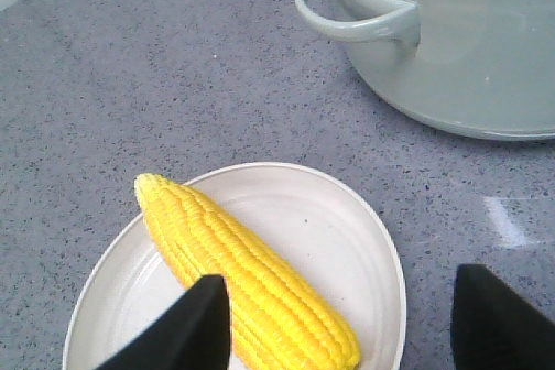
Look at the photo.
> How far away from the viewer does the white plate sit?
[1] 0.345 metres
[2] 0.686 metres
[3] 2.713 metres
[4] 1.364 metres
1
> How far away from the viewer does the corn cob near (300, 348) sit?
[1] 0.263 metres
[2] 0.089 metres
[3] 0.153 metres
1
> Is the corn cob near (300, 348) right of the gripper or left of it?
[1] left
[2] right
1
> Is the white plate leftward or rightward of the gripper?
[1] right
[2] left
2
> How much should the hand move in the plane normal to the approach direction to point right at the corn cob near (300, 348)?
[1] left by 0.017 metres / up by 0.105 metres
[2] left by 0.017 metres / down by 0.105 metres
2
